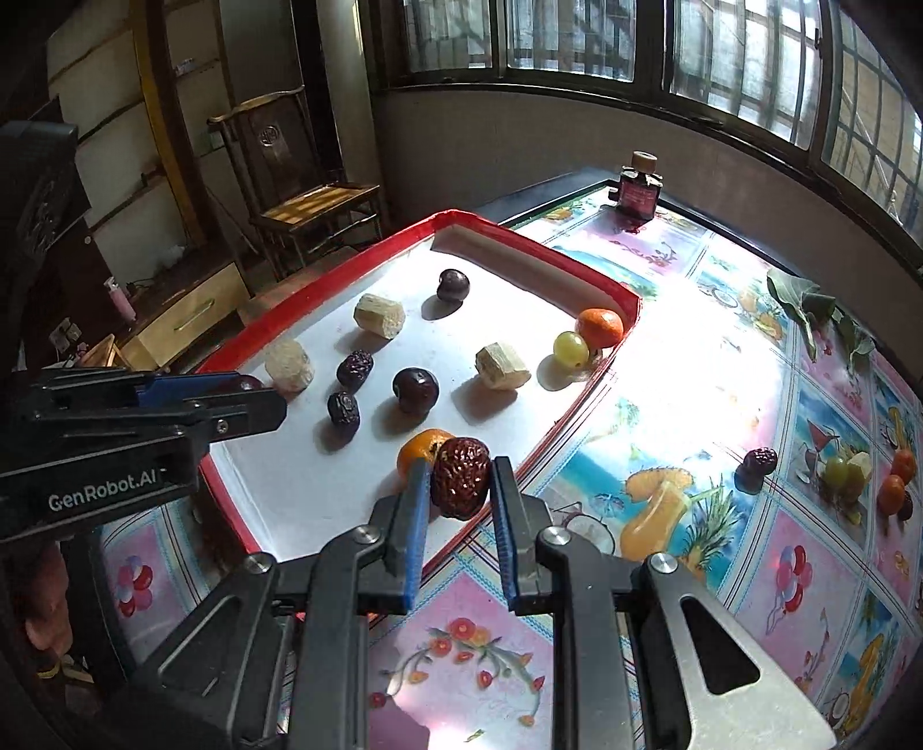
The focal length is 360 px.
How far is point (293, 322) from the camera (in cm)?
25.7
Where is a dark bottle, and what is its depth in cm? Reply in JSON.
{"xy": [639, 186], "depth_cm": 36.5}
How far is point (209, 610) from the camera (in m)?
0.048
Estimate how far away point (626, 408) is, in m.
0.215
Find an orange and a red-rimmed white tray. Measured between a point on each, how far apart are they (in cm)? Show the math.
Orange: at (421, 446), depth ≈ 16.9 cm
Red-rimmed white tray: at (286, 488), depth ≈ 18.6 cm
Difference in the image plane ≈ 8.9 cm
Depth difference = 18.6 − 16.9 = 1.7 cm
Total distance = √(difference in the image plane² + depth difference²) = √(8.9² + 1.7²) = 9.1 cm
